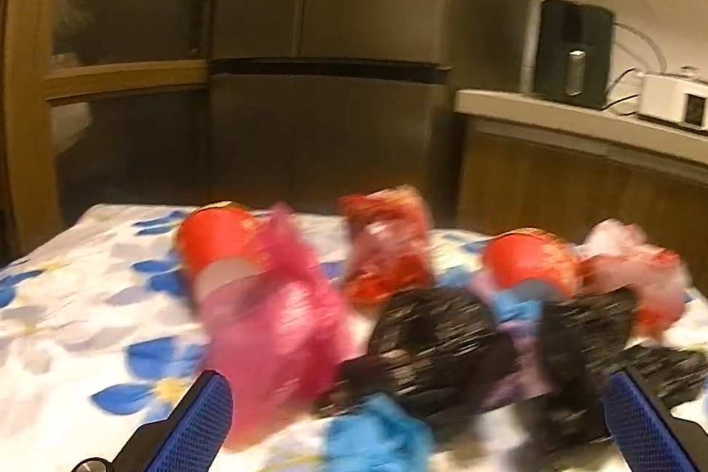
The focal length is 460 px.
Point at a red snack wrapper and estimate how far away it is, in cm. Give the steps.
Pixel: (390, 223)
Opposite edges: (351, 248), (429, 243)
Size in pixels = sqrt((429 - 351)**2 + (248 - 243)**2) = 78 px
True size ~ 5.9 cm
Distance from the camera = focal length * true size / size in pixels = 460 * 5.9 / 78 = 34.8 cm
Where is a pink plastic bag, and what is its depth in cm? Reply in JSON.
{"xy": [279, 336], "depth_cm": 20.0}
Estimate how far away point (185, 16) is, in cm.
109.7
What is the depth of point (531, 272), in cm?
31.1
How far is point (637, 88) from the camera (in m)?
1.151
